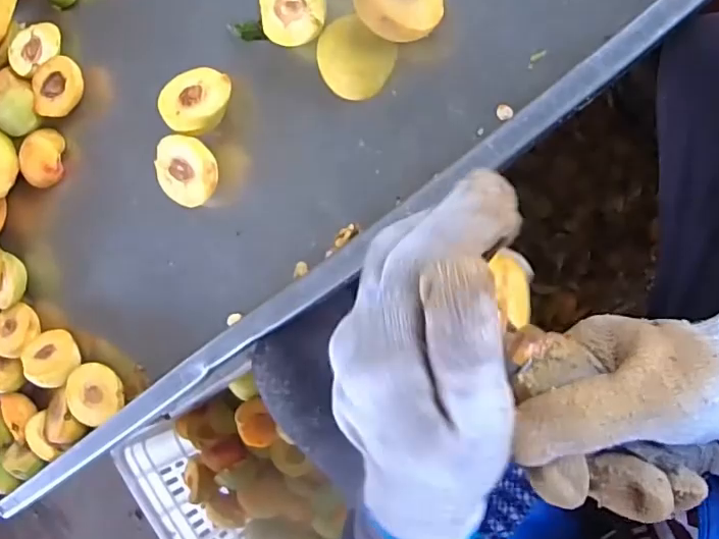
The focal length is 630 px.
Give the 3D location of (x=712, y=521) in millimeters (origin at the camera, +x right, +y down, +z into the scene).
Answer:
(150, 118, 226)

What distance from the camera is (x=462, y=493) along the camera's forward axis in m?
0.232

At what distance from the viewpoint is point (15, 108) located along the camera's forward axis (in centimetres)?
57.7

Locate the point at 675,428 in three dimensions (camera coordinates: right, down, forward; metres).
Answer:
(0.117, 0.065, 0.209)

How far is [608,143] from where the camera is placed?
0.753 m

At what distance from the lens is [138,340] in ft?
1.961

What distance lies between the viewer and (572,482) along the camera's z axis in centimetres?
23.5

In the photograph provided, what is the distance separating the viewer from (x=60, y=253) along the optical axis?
0.646m

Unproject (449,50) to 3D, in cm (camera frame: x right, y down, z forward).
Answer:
(7.1, -17.0, 46.5)

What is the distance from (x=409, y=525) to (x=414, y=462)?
0.131 ft

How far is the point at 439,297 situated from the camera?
0.678 feet

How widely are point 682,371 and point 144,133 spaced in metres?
0.527

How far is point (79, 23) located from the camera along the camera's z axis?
0.615 m

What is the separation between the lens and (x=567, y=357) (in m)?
0.229
